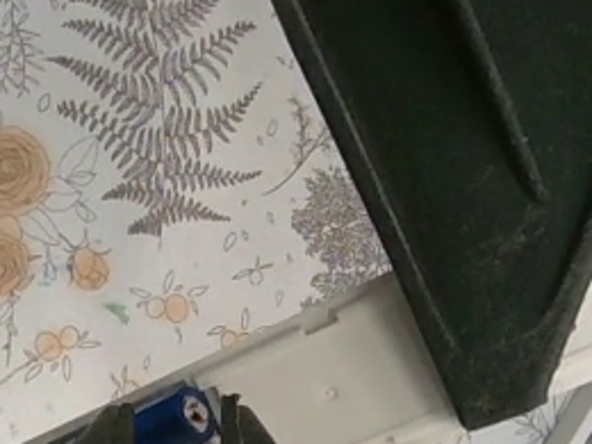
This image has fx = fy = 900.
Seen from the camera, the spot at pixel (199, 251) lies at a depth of 41.4 cm.
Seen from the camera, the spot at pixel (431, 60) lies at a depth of 13.9 cm.
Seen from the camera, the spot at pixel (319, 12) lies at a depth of 14.0 cm.
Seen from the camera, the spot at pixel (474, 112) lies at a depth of 13.8 cm.
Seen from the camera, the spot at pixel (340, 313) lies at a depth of 15.0 cm.
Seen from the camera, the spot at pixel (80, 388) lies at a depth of 38.3 cm.
